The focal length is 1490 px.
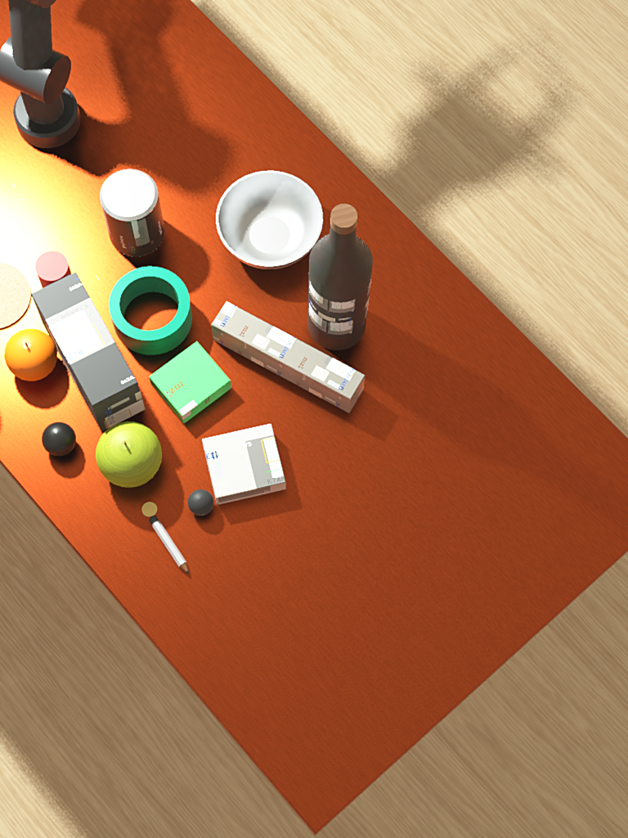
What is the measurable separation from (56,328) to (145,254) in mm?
194

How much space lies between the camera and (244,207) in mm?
1992

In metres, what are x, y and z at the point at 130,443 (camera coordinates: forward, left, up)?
(1.813, 0.223, -0.030)

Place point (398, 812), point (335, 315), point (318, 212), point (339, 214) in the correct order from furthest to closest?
1. point (398, 812)
2. point (318, 212)
3. point (335, 315)
4. point (339, 214)

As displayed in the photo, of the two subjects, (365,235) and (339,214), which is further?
(365,235)

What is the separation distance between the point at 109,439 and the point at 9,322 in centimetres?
24.4

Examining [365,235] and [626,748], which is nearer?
[365,235]

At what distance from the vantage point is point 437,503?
187.1 cm

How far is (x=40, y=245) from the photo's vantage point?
1.986 meters

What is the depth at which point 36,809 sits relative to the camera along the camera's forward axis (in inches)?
98.31

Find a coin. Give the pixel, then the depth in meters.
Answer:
(149, 509), 1.861 meters

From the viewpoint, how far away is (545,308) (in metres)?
2.821

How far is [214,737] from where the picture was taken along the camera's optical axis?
254.1cm

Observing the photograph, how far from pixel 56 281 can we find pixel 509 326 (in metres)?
0.587

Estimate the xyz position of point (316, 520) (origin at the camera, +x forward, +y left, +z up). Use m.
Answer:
(1.861, -0.003, -0.126)

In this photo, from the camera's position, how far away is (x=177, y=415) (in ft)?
6.232

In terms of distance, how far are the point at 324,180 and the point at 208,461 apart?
1.435 ft

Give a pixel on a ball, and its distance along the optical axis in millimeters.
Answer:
(200, 502), 1834 millimeters

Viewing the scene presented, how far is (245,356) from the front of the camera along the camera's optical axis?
1930mm
